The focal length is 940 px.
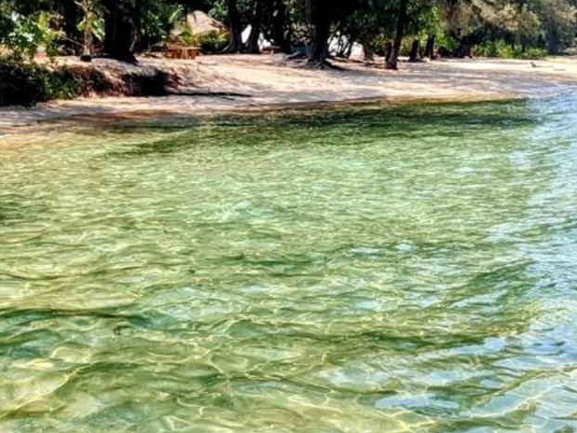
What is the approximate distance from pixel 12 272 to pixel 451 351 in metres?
4.19

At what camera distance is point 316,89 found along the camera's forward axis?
37.3m

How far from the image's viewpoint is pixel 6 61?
2701cm

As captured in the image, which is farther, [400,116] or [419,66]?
[419,66]

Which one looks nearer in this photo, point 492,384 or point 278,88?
point 492,384

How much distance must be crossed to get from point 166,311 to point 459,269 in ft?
9.35

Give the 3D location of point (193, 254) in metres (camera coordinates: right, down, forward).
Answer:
(-0.93, 0.36, 9.17)

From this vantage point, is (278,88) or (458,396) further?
(278,88)

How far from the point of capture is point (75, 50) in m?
38.5

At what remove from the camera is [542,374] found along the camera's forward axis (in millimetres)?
5788

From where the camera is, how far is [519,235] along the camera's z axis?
10027 mm

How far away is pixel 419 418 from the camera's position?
5.16 metres

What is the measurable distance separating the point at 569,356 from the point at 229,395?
224 cm

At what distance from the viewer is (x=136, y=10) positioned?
32830 millimetres

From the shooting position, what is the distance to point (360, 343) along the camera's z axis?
643cm

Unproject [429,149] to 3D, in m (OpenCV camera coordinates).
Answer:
(2.82, -1.35, 18.85)

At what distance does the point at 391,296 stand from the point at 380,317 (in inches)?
25.3

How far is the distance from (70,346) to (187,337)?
0.80 metres

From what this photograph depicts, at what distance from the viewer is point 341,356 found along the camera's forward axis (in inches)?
242

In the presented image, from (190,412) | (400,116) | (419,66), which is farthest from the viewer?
(419,66)

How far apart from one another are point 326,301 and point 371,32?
154 ft

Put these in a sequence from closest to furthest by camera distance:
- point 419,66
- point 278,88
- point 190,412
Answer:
point 190,412
point 278,88
point 419,66

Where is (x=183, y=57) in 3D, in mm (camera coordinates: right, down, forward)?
(-4992, -7539, 44115)
